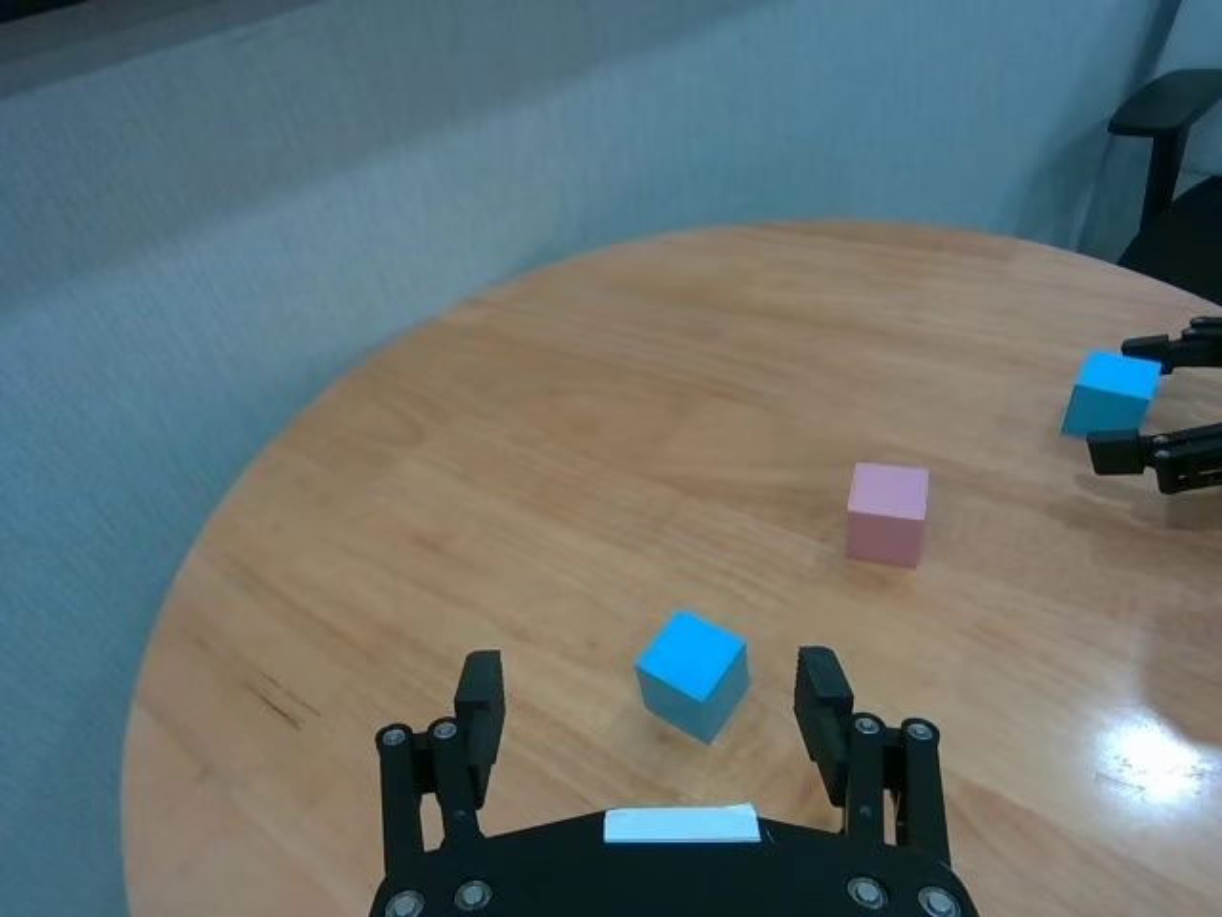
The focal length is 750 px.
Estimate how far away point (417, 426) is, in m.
0.459
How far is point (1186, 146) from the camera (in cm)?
111.1
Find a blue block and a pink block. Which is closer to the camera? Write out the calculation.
Blue block: pixel (694, 679), depth ≈ 26.4 cm
Pink block: pixel (888, 497), depth ≈ 31.0 cm
Comparison: 26.4 < 31.0
Closer to the camera: blue block
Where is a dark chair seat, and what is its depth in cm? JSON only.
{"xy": [1177, 249], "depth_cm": 101.2}
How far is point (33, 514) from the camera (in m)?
0.449
